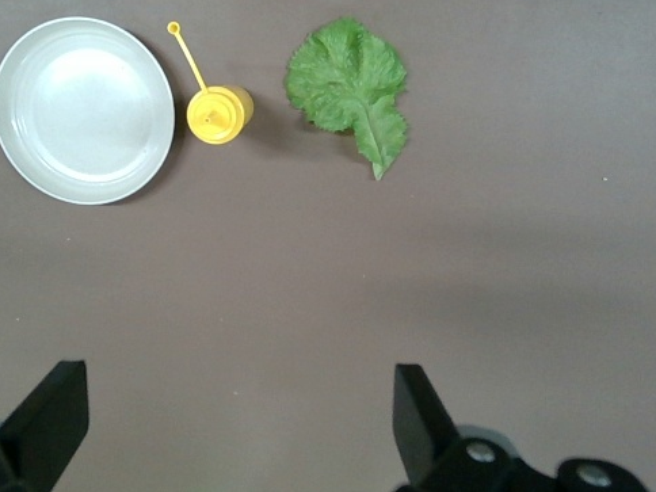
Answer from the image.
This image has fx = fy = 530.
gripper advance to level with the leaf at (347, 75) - 40.0 cm
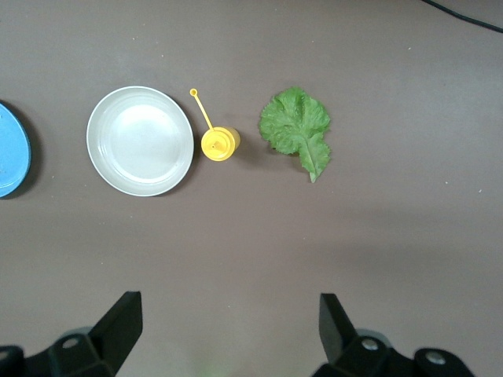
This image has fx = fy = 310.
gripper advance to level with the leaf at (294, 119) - 39.2 cm
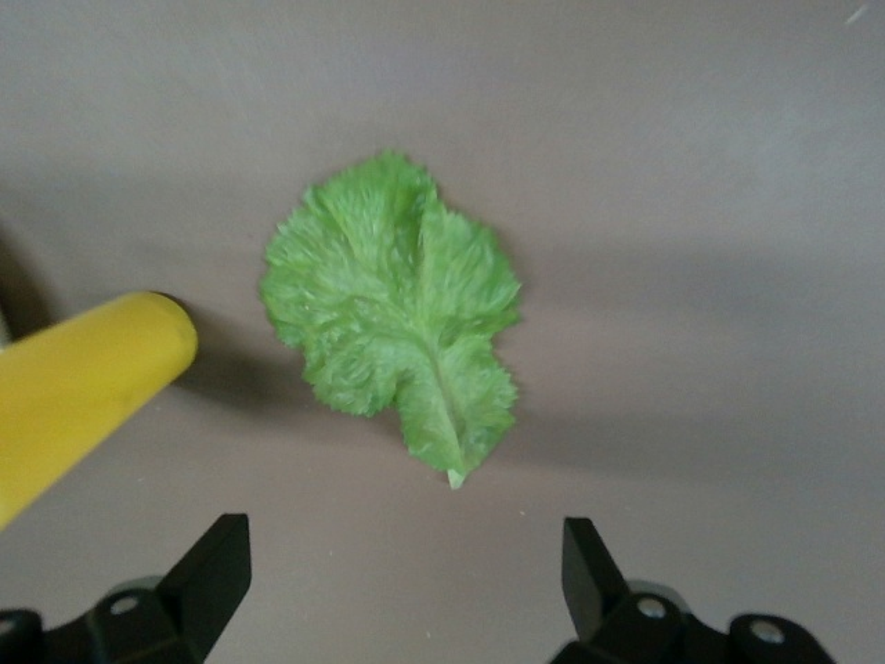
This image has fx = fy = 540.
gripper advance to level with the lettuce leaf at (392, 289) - 9.7 cm
